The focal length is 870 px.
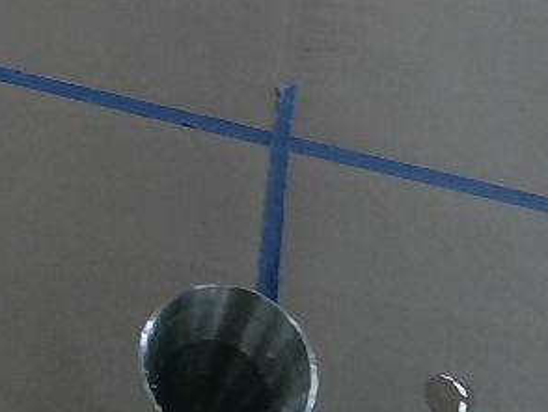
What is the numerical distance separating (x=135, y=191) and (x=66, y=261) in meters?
0.05

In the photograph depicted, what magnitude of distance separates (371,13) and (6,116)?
0.746 ft

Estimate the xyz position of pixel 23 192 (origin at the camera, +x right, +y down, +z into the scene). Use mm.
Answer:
(-113, -6, 382)

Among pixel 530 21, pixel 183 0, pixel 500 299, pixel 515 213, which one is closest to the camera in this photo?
pixel 500 299

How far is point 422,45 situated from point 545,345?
0.622 ft

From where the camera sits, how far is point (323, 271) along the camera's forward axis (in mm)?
400

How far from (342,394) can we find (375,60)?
20.5 cm

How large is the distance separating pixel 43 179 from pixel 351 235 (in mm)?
146

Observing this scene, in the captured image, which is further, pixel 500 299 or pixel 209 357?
pixel 500 299

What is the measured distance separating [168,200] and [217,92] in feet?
0.25

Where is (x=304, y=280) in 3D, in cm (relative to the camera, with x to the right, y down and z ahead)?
(1.3, 3.3, 39.4)

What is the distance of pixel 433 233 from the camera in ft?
1.41

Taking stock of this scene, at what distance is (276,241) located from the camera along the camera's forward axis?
403mm

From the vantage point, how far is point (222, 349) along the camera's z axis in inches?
10.02

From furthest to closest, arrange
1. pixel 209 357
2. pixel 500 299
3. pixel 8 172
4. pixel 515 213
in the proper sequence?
pixel 515 213
pixel 500 299
pixel 8 172
pixel 209 357

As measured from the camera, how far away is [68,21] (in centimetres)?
45.1

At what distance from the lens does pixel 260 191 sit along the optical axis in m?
0.42

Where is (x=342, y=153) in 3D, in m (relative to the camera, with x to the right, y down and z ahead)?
(0.034, -0.027, 0.445)

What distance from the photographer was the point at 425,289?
409 mm

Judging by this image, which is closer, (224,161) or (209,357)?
(209,357)

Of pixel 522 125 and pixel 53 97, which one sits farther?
pixel 522 125

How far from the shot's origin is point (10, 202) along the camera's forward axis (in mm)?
377

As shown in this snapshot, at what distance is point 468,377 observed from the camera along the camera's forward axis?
0.39 m
